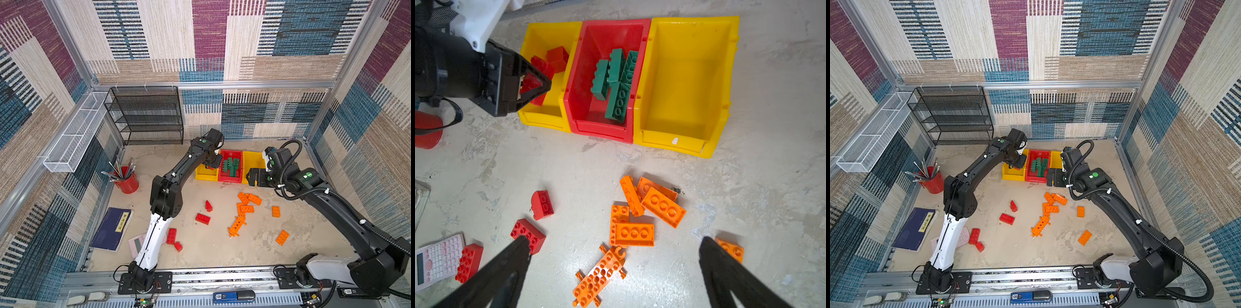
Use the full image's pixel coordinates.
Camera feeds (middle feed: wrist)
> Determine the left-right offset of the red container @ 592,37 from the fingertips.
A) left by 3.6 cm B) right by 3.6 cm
A
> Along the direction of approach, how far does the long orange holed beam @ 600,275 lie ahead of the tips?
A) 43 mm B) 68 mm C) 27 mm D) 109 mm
D
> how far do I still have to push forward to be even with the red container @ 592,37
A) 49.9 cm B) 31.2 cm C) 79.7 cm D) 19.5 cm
B
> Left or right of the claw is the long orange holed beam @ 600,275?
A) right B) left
B
